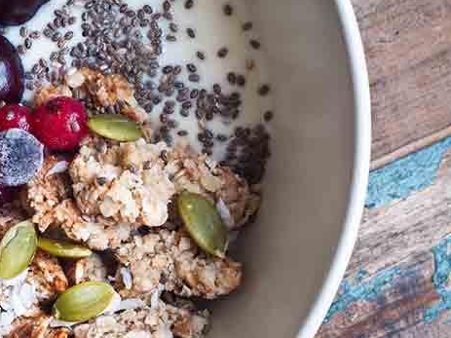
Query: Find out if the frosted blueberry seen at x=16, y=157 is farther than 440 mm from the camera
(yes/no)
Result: No.
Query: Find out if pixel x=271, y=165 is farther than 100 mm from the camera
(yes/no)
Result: Yes.
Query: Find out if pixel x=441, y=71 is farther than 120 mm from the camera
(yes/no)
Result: Yes.
